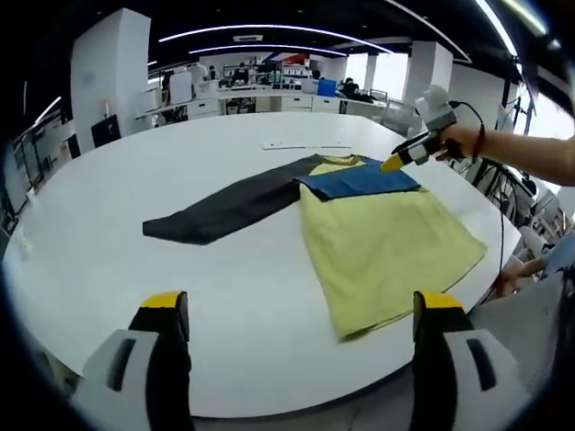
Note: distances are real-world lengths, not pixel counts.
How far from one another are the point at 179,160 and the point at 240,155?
19.9 centimetres

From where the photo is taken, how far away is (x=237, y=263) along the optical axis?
249mm

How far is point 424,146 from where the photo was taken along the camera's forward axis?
27.3 centimetres

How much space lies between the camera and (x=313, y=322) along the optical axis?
0.618ft

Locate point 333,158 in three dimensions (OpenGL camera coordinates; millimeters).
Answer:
(122, 153, -497)

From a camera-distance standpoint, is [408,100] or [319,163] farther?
[408,100]

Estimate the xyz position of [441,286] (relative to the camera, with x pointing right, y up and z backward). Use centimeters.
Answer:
(22.4, -10.6, -20.6)

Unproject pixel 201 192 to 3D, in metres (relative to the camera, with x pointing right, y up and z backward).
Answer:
(-0.183, 0.048, -0.381)

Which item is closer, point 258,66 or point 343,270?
point 343,270

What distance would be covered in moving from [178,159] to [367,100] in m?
2.882

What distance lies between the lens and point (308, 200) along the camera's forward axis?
13.34 inches

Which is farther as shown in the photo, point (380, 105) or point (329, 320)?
point (380, 105)

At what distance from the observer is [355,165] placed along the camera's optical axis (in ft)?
1.535

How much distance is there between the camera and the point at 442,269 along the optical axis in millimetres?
226

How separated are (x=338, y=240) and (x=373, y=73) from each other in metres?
6.441

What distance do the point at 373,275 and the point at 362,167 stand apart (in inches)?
12.06

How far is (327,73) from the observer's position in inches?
202.56

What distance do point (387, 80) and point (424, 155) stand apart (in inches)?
226.30

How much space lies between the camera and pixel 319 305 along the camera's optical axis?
0.205 metres

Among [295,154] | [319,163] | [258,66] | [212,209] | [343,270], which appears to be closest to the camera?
[343,270]

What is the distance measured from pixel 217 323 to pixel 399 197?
1.339 ft

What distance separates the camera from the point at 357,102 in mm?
2253

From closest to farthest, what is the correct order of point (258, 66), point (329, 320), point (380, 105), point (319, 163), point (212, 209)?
point (329, 320) < point (212, 209) < point (319, 163) < point (380, 105) < point (258, 66)
